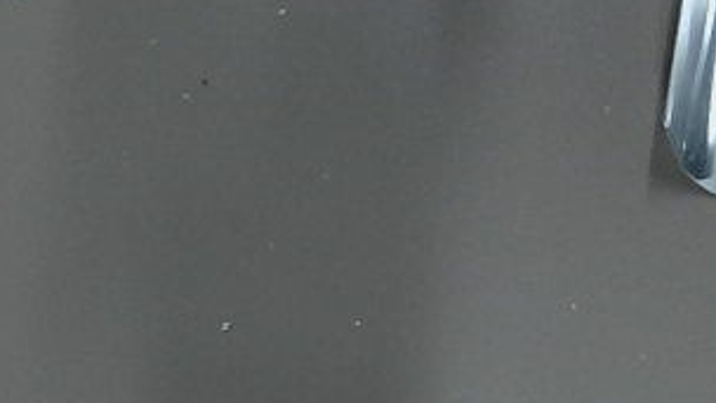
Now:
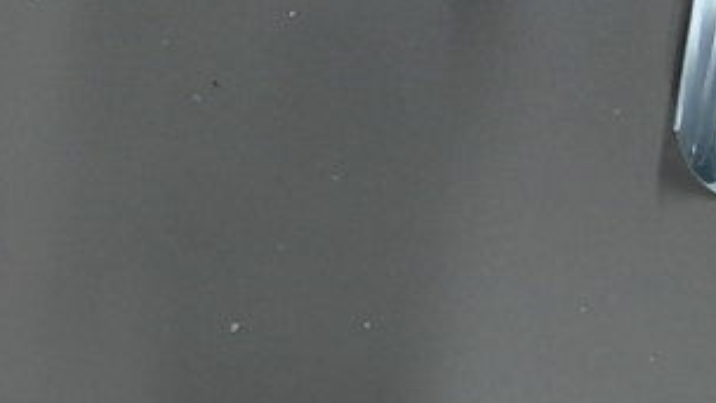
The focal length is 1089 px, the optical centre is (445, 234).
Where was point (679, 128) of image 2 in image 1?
[669, 125]
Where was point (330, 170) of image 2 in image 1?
[321, 169]
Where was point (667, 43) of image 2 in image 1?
[658, 39]
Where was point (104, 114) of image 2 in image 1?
[94, 113]
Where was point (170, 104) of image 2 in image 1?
[160, 103]
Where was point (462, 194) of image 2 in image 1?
[453, 191]
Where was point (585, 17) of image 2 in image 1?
[575, 14]
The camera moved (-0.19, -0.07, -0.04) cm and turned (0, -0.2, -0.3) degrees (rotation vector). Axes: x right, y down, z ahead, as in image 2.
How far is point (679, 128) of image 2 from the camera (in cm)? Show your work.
Match in image 1: (669, 125)
Lens distortion: small
Corrected for the turn = (669, 125) rotated by (0, 0.2, 0.3) degrees = (674, 126)
Parallax in x = 674 − 679 = -5 px, too small to triangulate
Estimated depth ≈ 32.3 cm
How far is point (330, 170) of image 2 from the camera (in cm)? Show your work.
Match in image 1: (321, 169)
Lens distortion: small
Corrected for the turn = (321, 169) rotated by (0, 0.2, 0.3) degrees = (325, 168)
Parallax in x = 325 − 330 = -5 px, too small to triangulate
Estimated depth ≈ 34.6 cm
